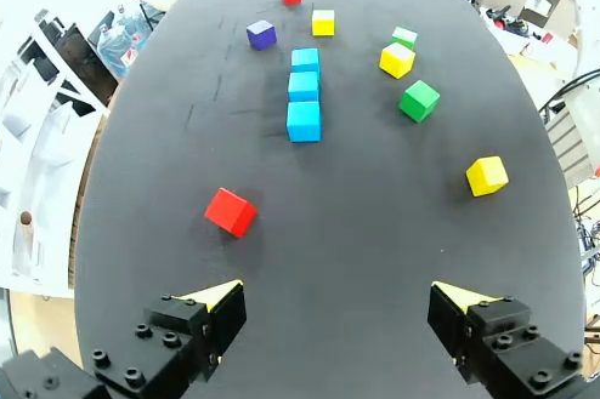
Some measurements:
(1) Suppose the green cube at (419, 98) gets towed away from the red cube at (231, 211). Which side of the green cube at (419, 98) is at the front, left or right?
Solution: right
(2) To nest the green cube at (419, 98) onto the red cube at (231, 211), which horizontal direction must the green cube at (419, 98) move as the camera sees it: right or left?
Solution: left
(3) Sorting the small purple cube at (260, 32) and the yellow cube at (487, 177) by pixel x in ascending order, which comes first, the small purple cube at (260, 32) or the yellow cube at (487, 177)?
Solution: the small purple cube
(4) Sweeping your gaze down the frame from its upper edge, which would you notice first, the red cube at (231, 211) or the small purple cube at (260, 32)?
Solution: the small purple cube
